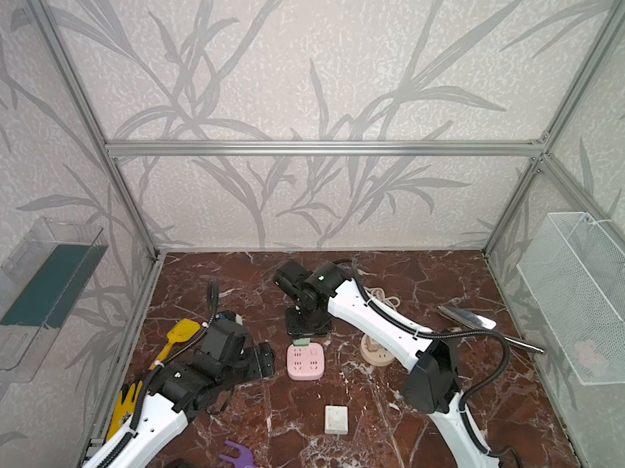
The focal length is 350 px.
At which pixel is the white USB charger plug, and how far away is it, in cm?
(335, 418), 84.4 cm
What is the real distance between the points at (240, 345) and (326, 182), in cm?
65.6
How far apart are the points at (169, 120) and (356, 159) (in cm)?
51.8
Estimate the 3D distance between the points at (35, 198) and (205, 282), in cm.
50.8
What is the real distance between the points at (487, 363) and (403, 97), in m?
0.741
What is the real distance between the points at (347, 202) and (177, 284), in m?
0.614
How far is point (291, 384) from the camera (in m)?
0.928
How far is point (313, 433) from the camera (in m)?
0.846
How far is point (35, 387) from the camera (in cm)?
75.1
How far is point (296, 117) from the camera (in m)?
0.925
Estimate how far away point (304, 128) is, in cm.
95.1
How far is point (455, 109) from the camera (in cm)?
91.5
